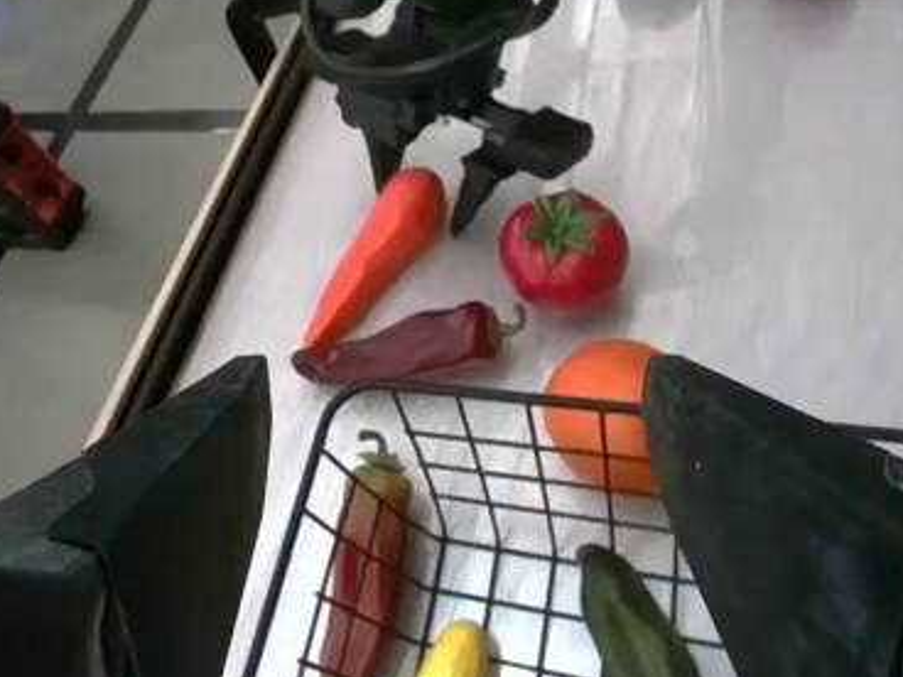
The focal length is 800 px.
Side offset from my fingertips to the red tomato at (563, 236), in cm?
Right: 8 centimeters.
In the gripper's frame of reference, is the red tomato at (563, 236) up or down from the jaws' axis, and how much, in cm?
Down: 8 centimeters.
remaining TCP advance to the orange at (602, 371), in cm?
23 centimeters.
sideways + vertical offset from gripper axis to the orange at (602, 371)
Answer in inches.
Right: 4 inches, down: 5 inches.
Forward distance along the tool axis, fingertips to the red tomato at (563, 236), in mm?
306 millimeters.
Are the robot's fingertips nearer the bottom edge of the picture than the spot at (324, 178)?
Yes.
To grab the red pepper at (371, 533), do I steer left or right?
Left.
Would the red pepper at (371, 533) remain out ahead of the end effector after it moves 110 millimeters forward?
Yes.
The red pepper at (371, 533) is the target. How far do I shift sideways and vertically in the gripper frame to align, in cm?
Left: 2 centimeters, down: 20 centimeters.
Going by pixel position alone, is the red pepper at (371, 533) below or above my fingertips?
Below.
